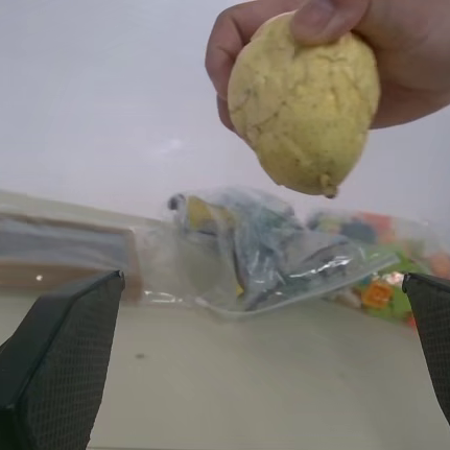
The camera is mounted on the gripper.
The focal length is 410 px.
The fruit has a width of 0.061 m.
